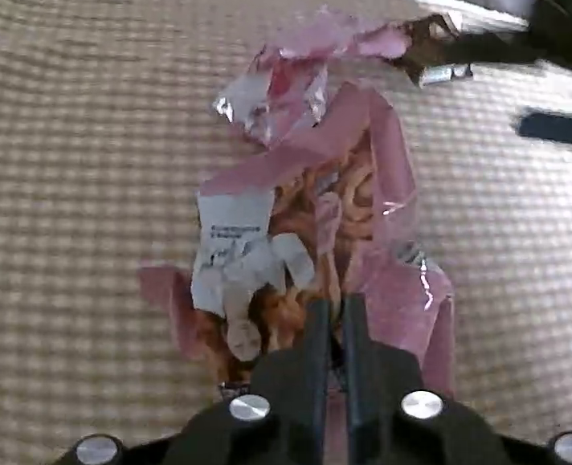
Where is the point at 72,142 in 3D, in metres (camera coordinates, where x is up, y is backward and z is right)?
(0.047, -0.253, -0.119)

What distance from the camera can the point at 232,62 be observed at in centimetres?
30.2

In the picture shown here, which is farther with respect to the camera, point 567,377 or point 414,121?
point 414,121

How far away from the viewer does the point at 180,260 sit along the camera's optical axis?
0.236m

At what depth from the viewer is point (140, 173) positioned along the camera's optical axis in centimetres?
25.4

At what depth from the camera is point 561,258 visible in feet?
0.926

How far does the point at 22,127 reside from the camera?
24.9cm

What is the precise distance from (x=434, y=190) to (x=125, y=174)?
0.177 metres

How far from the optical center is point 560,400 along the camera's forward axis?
0.236 meters

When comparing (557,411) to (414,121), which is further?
(414,121)

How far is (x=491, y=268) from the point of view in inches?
10.57

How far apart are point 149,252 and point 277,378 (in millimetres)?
158

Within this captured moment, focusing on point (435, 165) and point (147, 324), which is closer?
point (147, 324)

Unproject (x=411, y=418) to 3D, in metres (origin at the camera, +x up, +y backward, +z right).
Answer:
(-0.032, -0.077, 0.020)

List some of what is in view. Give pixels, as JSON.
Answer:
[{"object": "pink snack bag", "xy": [316, 234]}]

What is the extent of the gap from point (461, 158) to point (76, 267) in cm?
23.8

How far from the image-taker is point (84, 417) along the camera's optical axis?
193mm

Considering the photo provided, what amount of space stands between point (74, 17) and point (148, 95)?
0.301 ft
